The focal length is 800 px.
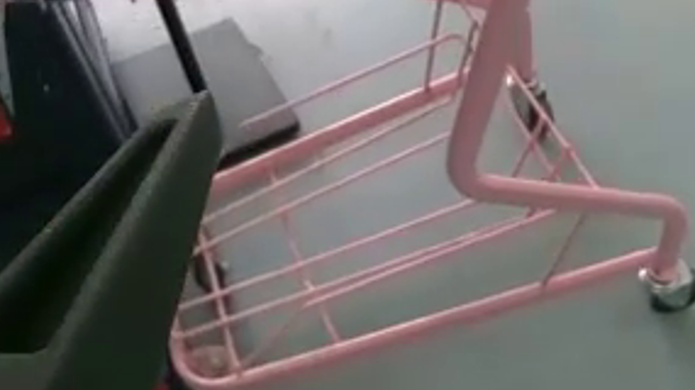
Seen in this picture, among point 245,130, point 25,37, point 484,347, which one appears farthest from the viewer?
point 245,130

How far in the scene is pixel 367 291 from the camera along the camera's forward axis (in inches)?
42.14

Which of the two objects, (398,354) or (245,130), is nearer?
(398,354)

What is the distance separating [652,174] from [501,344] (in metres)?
0.376

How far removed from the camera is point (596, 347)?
100.8 centimetres

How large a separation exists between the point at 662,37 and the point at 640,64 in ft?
0.283

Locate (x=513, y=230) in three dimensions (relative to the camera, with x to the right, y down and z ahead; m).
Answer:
(0.229, 0.050, 1.089)

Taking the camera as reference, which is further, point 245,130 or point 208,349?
point 245,130

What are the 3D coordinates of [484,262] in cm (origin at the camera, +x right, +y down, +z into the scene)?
(18.7, 9.2, 108.0)

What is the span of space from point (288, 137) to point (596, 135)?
0.488 metres

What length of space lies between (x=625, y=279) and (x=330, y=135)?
1.495 feet

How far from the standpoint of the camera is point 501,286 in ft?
3.470

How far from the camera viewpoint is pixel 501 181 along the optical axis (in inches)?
27.94

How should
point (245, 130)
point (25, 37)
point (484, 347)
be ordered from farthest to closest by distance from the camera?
point (245, 130)
point (484, 347)
point (25, 37)

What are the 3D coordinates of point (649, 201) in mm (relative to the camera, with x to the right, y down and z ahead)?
(315, 8, 803)

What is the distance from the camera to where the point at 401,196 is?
1.172 metres

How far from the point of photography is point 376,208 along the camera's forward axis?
1.163 metres

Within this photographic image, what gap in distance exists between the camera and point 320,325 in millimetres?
1040

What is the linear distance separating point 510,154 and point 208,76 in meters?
0.529

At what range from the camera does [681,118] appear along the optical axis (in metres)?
1.229

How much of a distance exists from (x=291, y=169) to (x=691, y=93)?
0.663m

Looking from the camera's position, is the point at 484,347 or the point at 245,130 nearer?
the point at 484,347

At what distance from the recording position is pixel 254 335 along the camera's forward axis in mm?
1031
